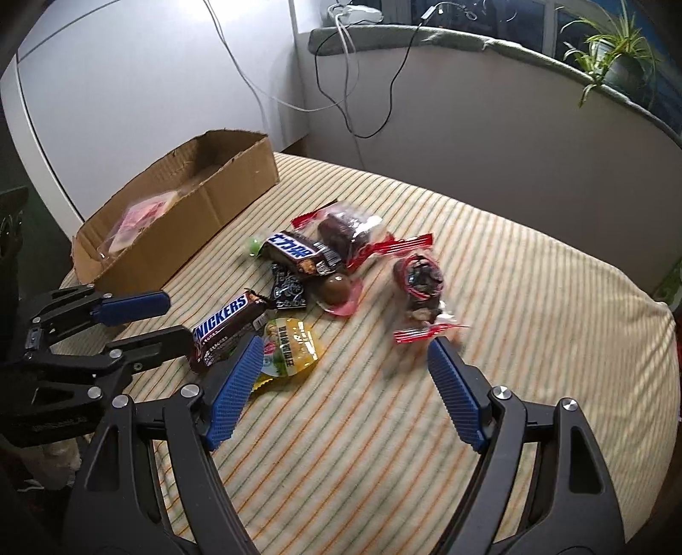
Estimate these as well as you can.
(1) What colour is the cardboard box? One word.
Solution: Brown
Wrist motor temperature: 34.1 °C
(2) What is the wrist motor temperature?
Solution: The wrist motor temperature is 34.1 °C.
(3) What distance separates the red-twisted dark candy at pixel (420,290) from the camera? Roughly is fine.
Solution: 167 millimetres.
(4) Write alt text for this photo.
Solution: Black gripper jaws with blue pads reach toward wrapped candies near a cardboard box.
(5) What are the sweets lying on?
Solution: They are lying on a table covered with a striped cloth.
(6) Which is closer to the camera if you compare the spot at pixel (464,475) and the spot at pixel (504,97)?
Solution: The spot at pixel (464,475).
